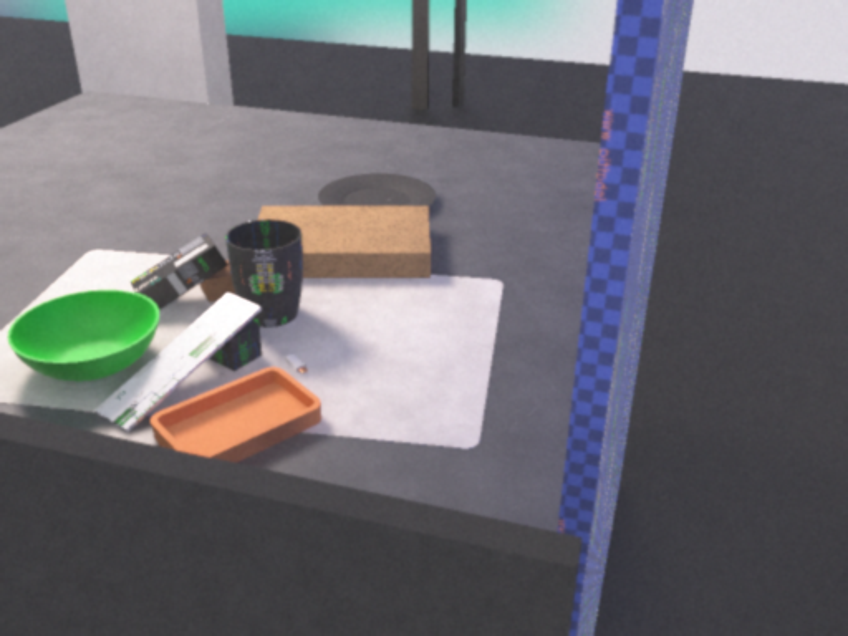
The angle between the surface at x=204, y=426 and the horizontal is 0 degrees.
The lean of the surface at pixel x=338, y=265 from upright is 0 degrees.
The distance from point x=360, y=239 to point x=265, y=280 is 20 cm.
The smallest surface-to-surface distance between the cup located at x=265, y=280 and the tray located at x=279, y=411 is 11 cm.
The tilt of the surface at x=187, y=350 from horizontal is 17 degrees.
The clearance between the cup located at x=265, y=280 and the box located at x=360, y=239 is 5 cm.
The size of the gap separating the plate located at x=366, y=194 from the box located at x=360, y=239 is 1 cm.
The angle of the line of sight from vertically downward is 60 degrees.
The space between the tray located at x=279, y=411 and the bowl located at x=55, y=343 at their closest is 9 cm.
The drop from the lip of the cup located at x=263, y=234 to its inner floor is 10 cm.
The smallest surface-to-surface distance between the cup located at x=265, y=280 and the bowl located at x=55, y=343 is 9 cm.
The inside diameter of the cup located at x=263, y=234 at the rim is 8 cm.
